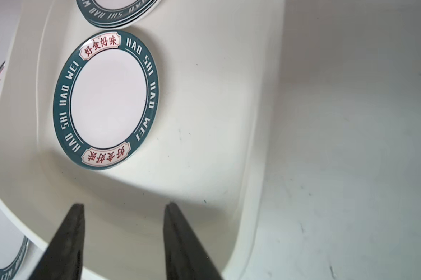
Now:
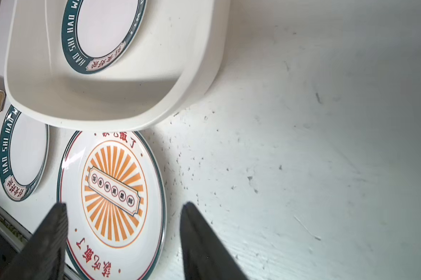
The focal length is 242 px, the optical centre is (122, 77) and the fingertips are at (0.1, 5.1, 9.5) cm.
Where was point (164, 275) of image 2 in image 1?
out of view
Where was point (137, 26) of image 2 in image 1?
[145, 132]
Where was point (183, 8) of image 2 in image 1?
[196, 126]
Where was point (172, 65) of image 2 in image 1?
[182, 184]
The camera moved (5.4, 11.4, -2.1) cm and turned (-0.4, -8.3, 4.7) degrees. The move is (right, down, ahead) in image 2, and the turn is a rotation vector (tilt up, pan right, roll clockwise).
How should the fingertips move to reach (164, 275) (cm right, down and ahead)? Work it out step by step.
In image 1: out of view, so can't triangulate
Depth by eye ≈ 23.9 cm
Right of the camera ≈ 4.1 cm
Down from the camera ≈ 18.3 cm
From the fingertips = (right, down, depth) − fingertips = (4.1, 18.3, 23.9) − (0.1, 5.1, 9.5) = (4.0, 13.2, 14.4) cm
Between the fingers? no
